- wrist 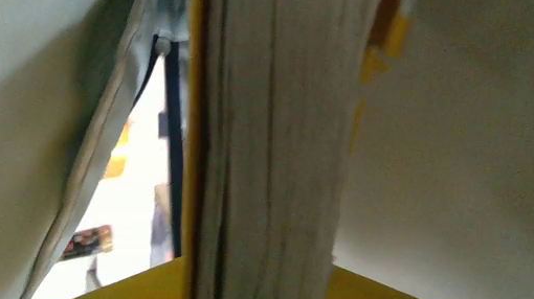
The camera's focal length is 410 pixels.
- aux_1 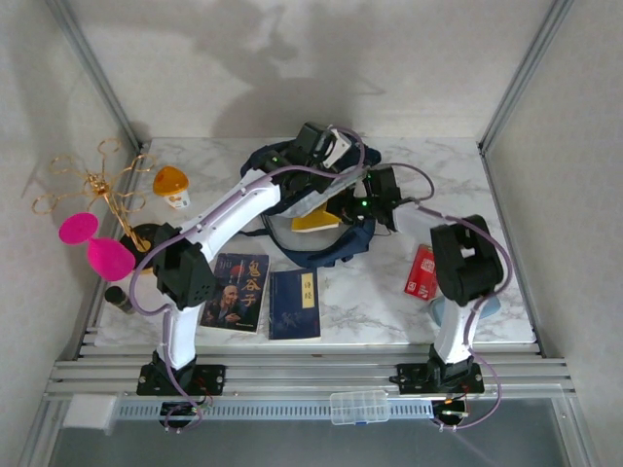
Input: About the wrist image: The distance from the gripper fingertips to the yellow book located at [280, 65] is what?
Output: 0.059 m
